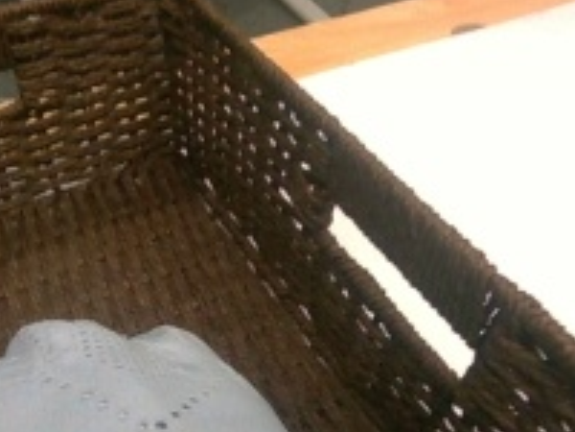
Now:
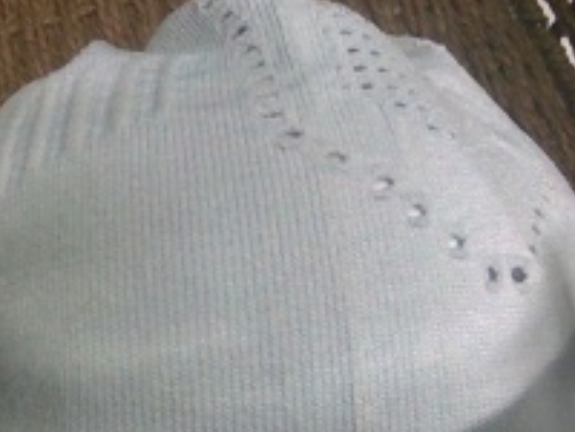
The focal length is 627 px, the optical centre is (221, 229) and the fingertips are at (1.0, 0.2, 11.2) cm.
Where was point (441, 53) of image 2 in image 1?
[173, 332]
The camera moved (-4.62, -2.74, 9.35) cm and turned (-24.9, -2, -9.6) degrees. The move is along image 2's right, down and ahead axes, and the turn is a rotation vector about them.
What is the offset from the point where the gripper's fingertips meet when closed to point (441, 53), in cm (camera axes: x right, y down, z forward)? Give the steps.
Match in image 1: (173, 332)
Lens distortion: small
With the camera's turn undone = (173, 332) rotated by (24.9, 2, 9.6) degrees = (201, 48)
Parallax in x = 201 − 441 = -240 px
Pixels from centre = 201 − 221 = -20 px
Depth = (focal length × move right − pixels from centre × move ahead) ÷ parallax = (627 × (-4.62) − (-20) × 9.35) ÷ (-240) = (-2896.74 − (-187)) ÷ (-240) = -2709.74 ÷ (-240) = 11.3 cm
Right of the camera = (x − centre x) × depth ÷ focal length = (441 − 221) × 11.3 ÷ 627 = 4.0 cm
Down from the camera = (y − centre y) × depth ÷ focal length = (53 − 229) × 11.3 ÷ 627 = -3.2 cm
From the fingertips = (right, down, depth) − fingertips = (4.0, -3.2, 11.3) − (1.0, 0.2, 11.2) = (3.0, -3.4, 0.1) cm
Between the fingers? no
